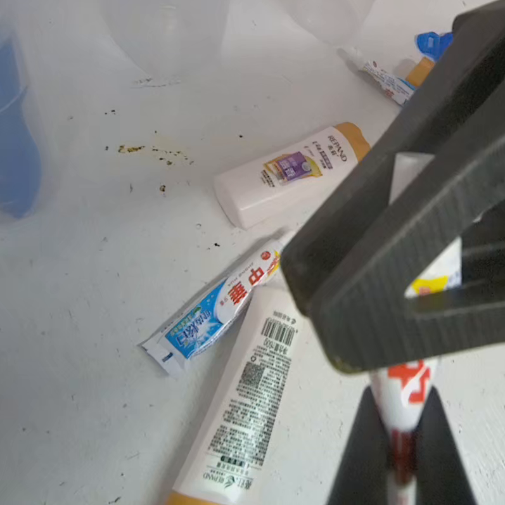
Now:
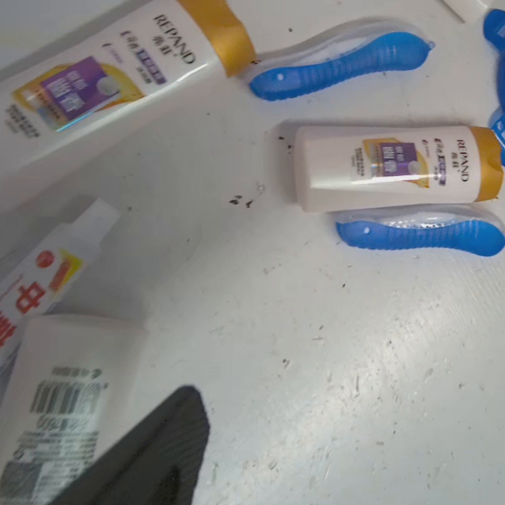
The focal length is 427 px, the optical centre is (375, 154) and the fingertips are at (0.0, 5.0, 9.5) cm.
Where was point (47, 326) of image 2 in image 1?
[268, 290]
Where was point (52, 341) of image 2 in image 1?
[272, 297]
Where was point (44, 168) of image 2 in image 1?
[274, 203]
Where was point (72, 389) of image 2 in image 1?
[282, 327]
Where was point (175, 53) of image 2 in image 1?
[337, 155]
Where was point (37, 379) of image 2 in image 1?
[265, 316]
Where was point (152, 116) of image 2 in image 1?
[323, 187]
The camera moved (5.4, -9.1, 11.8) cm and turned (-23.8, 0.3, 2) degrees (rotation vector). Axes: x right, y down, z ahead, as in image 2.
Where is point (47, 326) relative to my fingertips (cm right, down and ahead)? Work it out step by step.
In image 1: (268, 290)
Lens distortion: small
Corrected for the turn = (268, 290) rotated by (23.8, -0.3, -2) degrees = (272, 112)
Parallax in x = 272 - 47 = 225 px
Pixels from centre = 272 - 375 = -103 px
Depth = (focal length · move right - pixels from centre · move ahead) / parallax = (427 · 5.4 - (-103) · 11.8) / 225 = (2305.8 - (-1215.4)) / 225 = 3521.2 / 225 = 15.6 cm
Right of the camera ≈ -12.1 cm
Down from the camera ≈ 5.9 cm
Offset = (right, down, depth) - fingertips = (-12.1, 5.9, 15.6) - (0.0, 5.0, 9.5) = (-12.1, 0.9, 6.1) cm
Between the fingers? no
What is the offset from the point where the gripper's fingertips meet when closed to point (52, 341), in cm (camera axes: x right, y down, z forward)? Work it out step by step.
In image 1: (272, 297)
Lens distortion: small
Corrected for the turn = (272, 297) rotated by (23.8, -0.3, -2) degrees = (277, 118)
Parallax in x = 277 - 52 = 225 px
Pixels from centre = 277 - 375 = -98 px
Depth = (focal length · move right - pixels from centre · move ahead) / parallax = (427 · 5.4 - (-98) · 11.8) / 225 = (2305.8 - (-1156.4)) / 225 = 3462.2 / 225 = 15.4 cm
Right of the camera ≈ -11.8 cm
Down from the camera ≈ 6.3 cm
Offset = (right, down, depth) - fingertips = (-11.8, 6.3, 15.4) - (0.0, 5.0, 9.5) = (-11.8, 1.3, 5.9) cm
Between the fingers? no
